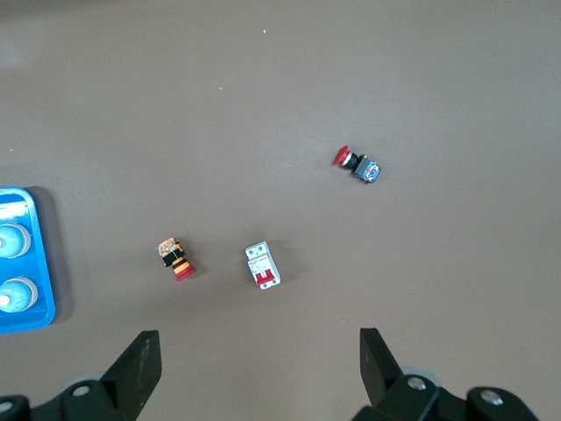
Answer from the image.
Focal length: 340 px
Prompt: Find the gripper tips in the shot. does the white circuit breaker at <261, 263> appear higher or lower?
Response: Higher.

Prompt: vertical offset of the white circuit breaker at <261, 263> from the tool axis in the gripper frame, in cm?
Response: 7.4 cm down.

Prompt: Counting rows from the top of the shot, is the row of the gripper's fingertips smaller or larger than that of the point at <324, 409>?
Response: Smaller.

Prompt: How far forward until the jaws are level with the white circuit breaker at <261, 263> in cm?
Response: About 40.3 cm.

